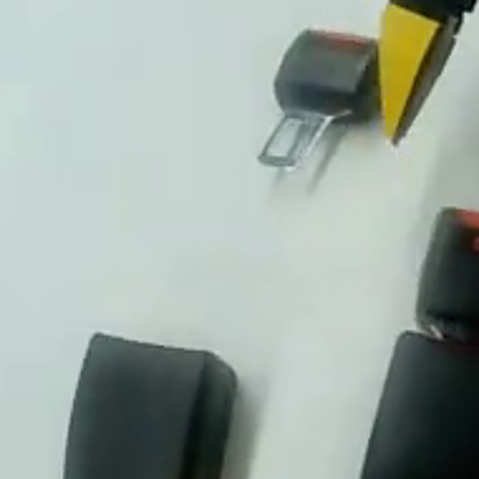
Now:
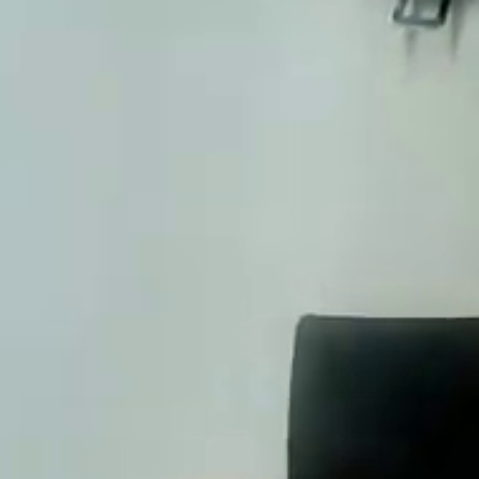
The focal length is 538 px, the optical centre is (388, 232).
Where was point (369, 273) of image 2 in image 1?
[220, 273]
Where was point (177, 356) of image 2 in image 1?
[81, 297]
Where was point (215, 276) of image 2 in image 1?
[123, 249]
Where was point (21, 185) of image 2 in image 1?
[23, 152]
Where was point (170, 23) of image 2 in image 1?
[164, 51]
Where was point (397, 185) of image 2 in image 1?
[266, 214]
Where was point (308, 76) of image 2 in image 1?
[241, 117]
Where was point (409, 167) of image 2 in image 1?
[281, 202]
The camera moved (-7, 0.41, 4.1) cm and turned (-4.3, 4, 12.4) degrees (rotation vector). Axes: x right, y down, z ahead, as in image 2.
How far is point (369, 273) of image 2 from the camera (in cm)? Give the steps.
In image 1: (220, 273)
Lens distortion: too large to triangulate
Estimated depth ≈ 15.6 cm
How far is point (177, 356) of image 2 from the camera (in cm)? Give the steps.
In image 1: (81, 297)
Lens distortion: too large to triangulate
Estimated depth ≈ 14.6 cm
